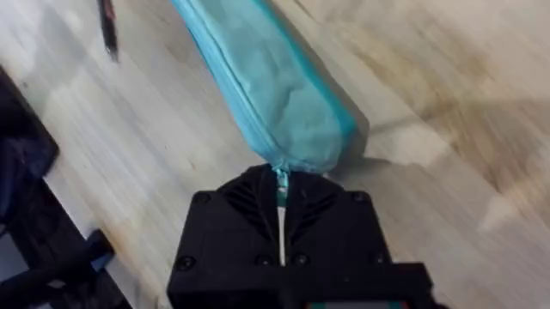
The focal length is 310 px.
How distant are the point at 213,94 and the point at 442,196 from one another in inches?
9.69

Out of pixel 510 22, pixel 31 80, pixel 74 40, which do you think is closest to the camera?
pixel 510 22

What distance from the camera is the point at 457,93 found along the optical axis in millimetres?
251

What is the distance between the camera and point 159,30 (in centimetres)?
36.6

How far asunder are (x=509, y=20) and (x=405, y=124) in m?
0.104

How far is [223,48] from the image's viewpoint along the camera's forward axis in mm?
231

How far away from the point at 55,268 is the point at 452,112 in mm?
480

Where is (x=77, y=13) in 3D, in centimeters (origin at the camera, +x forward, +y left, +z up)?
(41.9, 26.8, 18.3)

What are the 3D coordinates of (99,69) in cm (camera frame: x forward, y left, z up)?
(41.4, 23.7, 10.7)

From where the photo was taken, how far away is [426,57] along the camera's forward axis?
257 millimetres

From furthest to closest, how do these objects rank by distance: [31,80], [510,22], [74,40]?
[31,80]
[74,40]
[510,22]

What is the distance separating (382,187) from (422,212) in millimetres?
38

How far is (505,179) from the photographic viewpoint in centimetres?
24.5

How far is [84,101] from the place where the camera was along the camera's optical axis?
434mm

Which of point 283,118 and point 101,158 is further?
point 101,158

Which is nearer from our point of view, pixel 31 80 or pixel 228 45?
pixel 228 45

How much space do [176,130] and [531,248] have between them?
0.357 m

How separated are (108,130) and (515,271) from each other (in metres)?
0.466

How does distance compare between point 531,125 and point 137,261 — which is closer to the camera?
point 531,125

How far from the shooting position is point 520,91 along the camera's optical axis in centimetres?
23.4

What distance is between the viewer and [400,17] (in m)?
0.261

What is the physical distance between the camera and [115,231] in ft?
1.449

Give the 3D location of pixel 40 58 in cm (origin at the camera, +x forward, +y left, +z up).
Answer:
(46.1, 35.0, 13.4)
